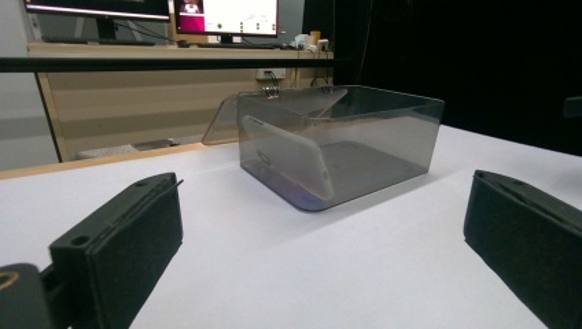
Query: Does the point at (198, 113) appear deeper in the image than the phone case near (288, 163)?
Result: yes
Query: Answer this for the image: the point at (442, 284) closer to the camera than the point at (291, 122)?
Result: yes
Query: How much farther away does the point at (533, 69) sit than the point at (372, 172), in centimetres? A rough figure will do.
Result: 76
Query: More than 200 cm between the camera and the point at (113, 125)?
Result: no
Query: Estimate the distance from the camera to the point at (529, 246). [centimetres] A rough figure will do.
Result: 7
